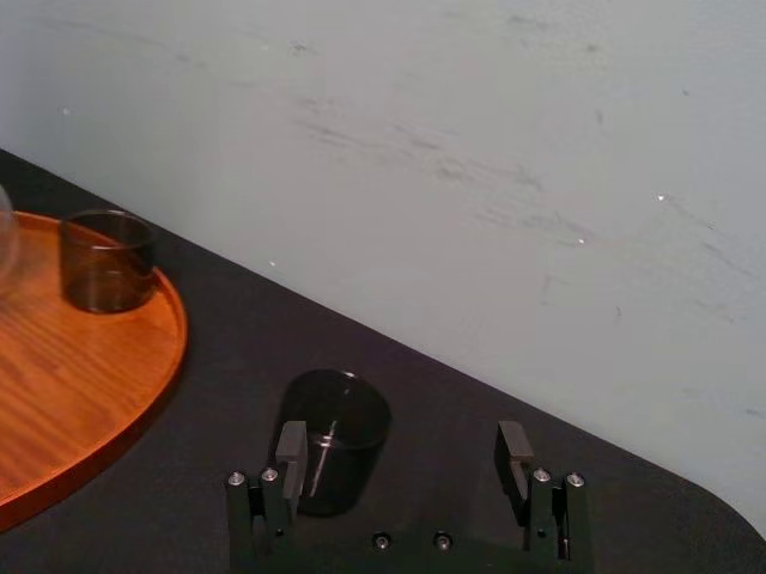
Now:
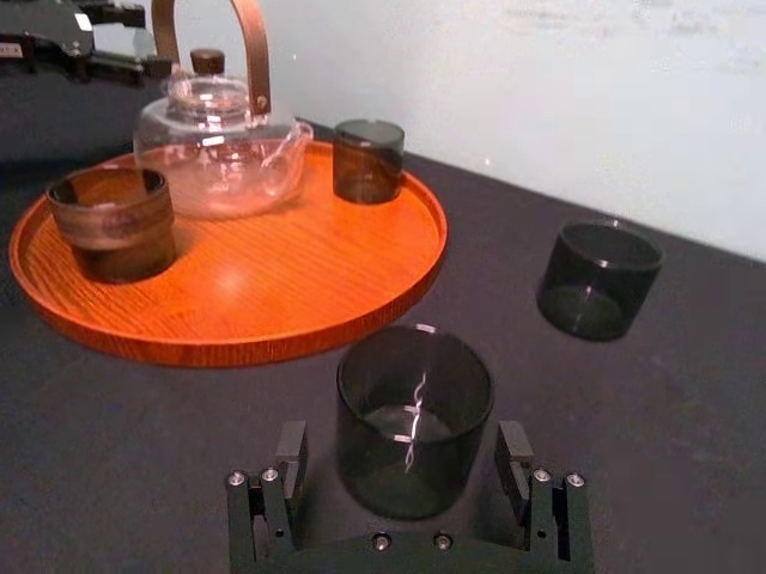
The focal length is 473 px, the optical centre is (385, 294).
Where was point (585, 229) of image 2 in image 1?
[324, 376]
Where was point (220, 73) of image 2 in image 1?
out of view
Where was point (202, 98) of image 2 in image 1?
out of view
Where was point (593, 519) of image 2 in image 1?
out of view
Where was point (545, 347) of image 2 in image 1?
hidden
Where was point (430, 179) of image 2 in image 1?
[199, 279]
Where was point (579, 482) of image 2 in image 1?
on the gripper
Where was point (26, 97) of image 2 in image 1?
out of view
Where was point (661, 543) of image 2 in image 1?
out of view
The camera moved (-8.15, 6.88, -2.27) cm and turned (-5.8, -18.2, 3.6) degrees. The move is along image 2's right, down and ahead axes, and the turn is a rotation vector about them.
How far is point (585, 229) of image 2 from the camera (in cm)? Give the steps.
In image 1: (324, 376)
Lens distortion: small
Without the rotation = (324, 376) rotated by (5.8, 18.2, -3.6) degrees = (479, 327)
Parallax in x = 479 - 585 = -106 px
Pixels from centre = 479 - 385 = 94 px
Depth = (focal length * move right - pixels from centre * move ahead) / parallax = (473 * (-8.15) - 94 * (-2.27)) / (-106) = (-3854.95 - (-213.38)) / (-106) = -3641.57 / (-106) = 34.4 cm
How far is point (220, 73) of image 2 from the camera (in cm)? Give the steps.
In image 1: out of view, so can't triangulate
Estimated depth ~ 38.1 cm
